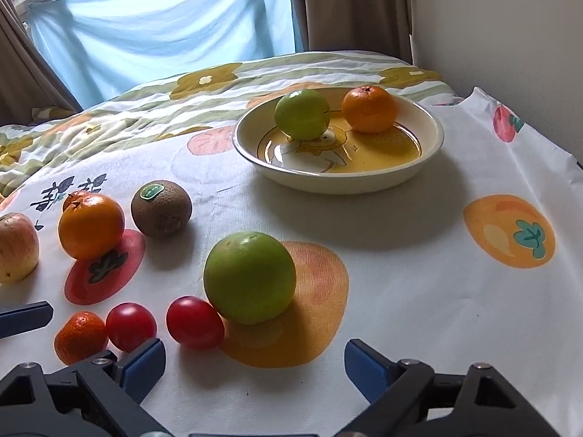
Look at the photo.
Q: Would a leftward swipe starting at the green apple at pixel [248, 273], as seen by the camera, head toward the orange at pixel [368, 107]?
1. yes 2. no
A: 2
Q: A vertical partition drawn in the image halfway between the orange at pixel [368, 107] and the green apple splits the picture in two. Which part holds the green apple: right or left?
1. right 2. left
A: 2
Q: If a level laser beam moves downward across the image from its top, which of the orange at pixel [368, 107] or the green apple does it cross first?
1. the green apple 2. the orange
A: 2
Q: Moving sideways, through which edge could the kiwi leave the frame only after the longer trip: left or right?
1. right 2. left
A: 1
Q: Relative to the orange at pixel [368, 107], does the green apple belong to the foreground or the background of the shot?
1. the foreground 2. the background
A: 1
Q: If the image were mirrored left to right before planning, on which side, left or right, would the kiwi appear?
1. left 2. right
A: 2
